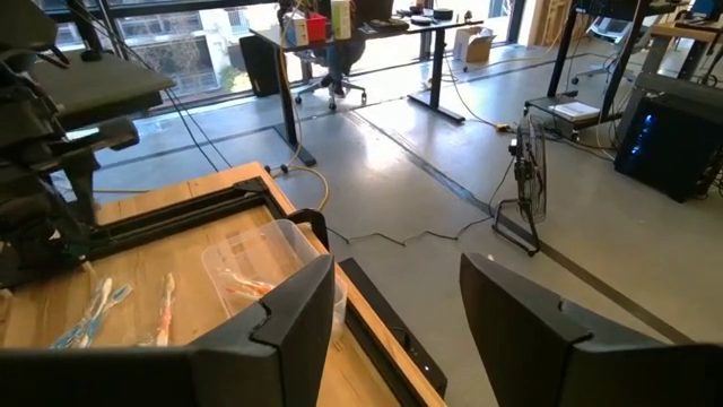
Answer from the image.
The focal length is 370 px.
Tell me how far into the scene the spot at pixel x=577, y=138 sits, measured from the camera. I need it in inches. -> 112.7 inches
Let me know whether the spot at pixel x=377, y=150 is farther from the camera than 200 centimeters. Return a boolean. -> True
